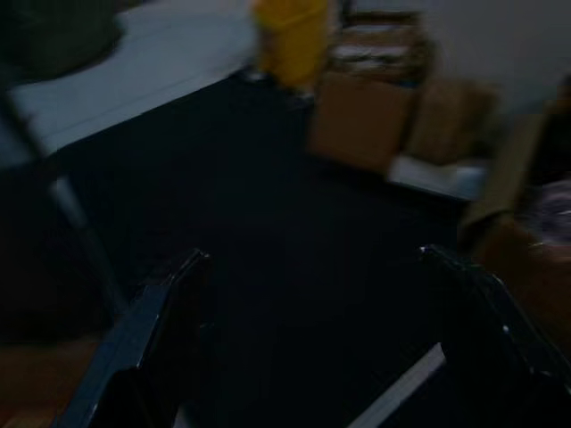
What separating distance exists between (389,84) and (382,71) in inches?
1.44

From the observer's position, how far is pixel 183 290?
0.086 metres

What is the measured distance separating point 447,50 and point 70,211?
1161 mm

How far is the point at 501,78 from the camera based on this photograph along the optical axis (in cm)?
96.0

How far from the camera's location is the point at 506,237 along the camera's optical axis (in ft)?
1.980

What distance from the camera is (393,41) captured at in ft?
3.015

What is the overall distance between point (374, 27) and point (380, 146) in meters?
0.309

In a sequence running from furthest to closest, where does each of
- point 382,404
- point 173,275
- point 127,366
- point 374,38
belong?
point 374,38
point 382,404
point 173,275
point 127,366

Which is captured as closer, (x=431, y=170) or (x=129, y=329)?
(x=129, y=329)

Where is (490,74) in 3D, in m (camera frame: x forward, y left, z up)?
(0.975, -0.537, 0.371)

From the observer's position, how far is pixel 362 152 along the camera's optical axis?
103.3 centimetres

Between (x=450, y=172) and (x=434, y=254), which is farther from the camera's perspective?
(x=450, y=172)

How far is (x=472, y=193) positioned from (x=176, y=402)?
3.219ft

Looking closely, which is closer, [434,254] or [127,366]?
[127,366]

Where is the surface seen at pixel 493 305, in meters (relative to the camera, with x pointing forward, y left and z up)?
(0.077, -0.043, -0.020)

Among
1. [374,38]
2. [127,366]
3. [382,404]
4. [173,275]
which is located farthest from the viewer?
[374,38]

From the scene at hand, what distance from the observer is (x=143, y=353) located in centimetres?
6.7

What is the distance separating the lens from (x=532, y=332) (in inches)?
2.81

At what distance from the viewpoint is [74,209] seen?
1.046 m

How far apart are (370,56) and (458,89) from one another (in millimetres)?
230

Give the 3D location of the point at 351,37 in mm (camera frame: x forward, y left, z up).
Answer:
(953, -161, 457)

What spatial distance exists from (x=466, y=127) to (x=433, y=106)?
0.360 feet

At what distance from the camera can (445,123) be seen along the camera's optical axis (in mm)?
907
